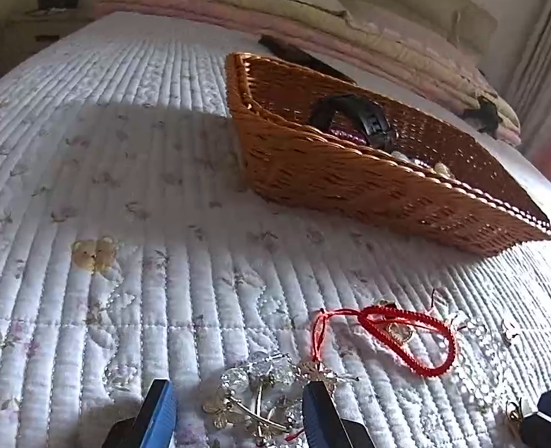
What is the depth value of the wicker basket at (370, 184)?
~21.8 cm
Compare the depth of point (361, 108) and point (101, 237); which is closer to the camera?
point (101, 237)
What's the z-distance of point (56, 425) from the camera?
~9.0 cm
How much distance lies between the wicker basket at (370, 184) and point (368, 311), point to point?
~8.0 cm
